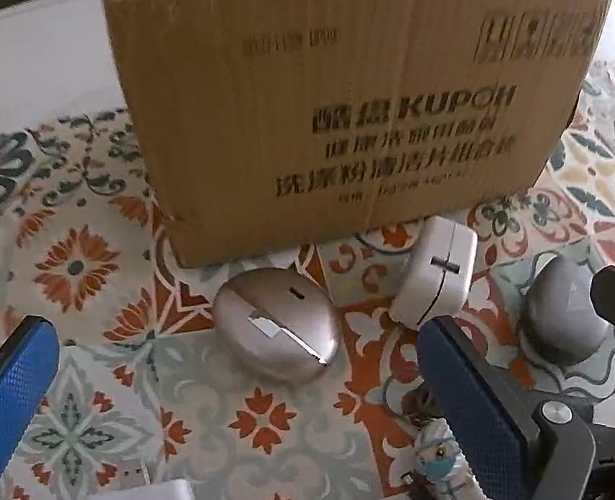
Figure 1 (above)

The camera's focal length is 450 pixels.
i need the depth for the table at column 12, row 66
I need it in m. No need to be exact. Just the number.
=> 0.35
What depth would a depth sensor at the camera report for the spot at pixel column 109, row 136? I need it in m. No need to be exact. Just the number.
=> 0.29
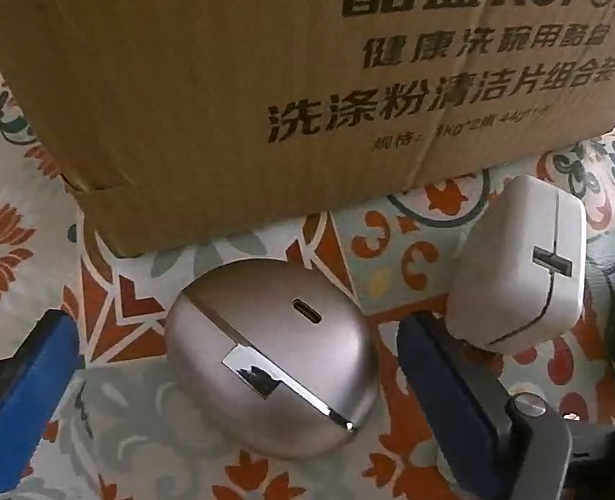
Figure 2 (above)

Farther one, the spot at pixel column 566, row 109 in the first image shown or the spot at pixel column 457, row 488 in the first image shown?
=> spot at pixel column 566, row 109 in the first image shown
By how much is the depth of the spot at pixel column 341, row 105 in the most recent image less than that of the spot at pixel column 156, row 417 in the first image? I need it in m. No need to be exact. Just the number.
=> 0.09
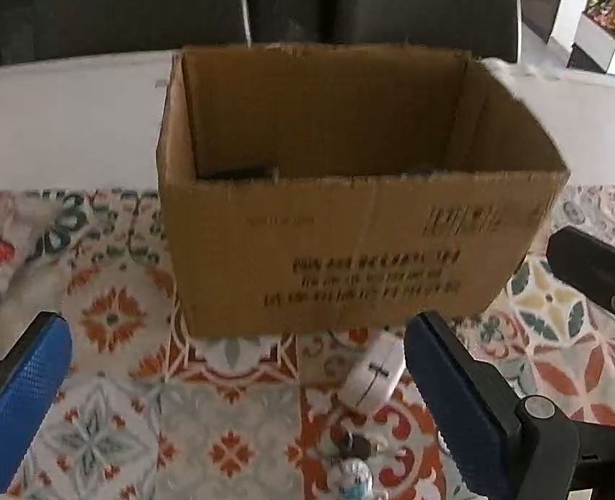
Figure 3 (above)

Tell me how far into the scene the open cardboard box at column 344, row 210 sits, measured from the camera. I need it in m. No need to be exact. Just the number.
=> 0.22
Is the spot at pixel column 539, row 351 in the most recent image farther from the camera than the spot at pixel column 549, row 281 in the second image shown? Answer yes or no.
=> yes
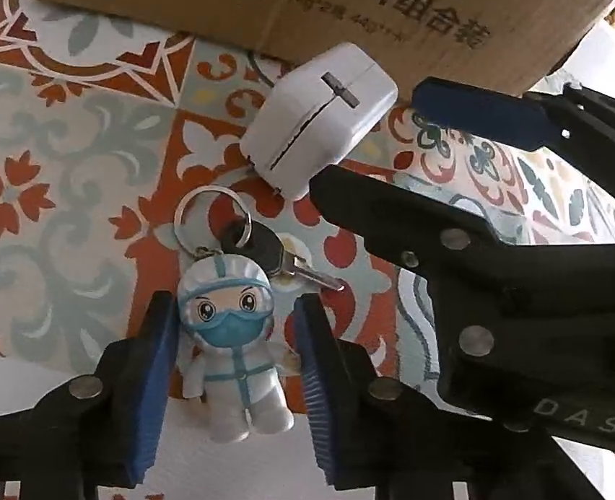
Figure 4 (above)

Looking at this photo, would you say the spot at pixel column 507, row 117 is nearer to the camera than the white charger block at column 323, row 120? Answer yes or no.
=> no
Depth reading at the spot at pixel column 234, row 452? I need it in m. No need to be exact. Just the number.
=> 0.12
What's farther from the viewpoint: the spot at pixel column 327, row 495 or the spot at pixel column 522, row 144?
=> spot at pixel column 522, row 144
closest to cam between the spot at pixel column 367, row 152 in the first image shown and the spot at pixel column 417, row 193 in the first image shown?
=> spot at pixel column 367, row 152 in the first image shown
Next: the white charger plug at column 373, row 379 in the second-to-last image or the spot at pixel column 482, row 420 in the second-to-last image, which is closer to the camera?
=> spot at pixel column 482, row 420 in the second-to-last image
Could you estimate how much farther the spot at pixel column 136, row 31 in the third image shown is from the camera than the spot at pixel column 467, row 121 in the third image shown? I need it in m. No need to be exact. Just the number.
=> 0.25
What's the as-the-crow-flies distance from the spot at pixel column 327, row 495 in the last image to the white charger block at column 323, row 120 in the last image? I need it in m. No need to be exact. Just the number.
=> 0.12
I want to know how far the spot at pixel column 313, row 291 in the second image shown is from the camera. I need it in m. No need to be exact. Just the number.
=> 0.12
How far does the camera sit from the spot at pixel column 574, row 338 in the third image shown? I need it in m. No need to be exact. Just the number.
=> 0.33
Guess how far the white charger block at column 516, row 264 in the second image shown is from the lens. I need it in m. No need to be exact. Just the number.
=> 0.11
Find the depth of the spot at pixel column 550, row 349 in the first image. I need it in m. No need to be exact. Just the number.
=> 0.20
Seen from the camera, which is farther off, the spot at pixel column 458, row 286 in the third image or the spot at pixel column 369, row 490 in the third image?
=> spot at pixel column 458, row 286 in the third image
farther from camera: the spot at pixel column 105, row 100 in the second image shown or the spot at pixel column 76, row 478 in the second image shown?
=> spot at pixel column 76, row 478 in the second image shown
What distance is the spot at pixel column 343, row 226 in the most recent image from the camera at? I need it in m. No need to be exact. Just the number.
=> 0.13
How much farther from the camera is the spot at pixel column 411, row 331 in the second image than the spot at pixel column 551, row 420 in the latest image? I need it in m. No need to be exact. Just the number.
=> 0.03
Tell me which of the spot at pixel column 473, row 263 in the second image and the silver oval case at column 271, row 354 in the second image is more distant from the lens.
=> spot at pixel column 473, row 263 in the second image
